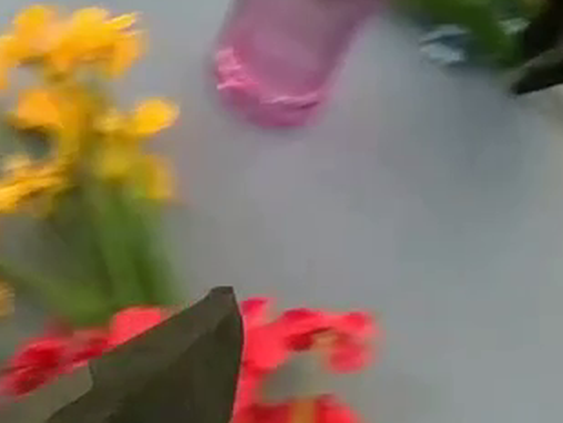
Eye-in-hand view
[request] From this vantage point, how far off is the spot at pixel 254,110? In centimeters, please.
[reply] 31.1
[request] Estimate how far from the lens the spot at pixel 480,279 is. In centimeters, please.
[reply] 31.1
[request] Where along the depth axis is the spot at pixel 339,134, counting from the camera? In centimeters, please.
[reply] 33.2
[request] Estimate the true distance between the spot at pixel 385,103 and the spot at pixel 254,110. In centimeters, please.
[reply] 9.1
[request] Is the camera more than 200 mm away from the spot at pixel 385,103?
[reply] Yes.
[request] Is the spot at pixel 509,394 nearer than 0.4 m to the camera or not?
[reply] Yes.
